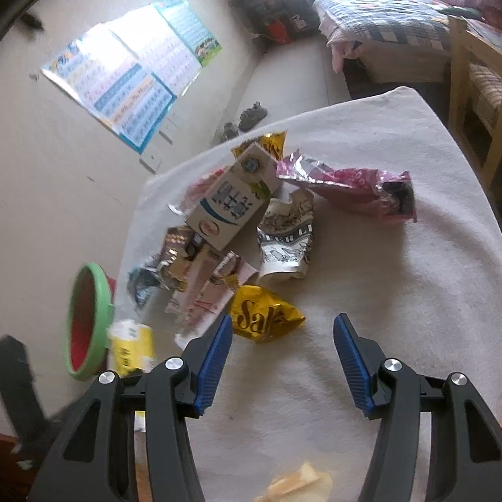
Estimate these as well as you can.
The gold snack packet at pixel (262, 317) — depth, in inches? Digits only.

6.9

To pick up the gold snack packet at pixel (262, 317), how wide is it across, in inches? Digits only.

1.6

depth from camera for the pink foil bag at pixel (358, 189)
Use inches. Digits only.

7.5

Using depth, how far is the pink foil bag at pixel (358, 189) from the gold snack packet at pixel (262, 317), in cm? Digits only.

13.2

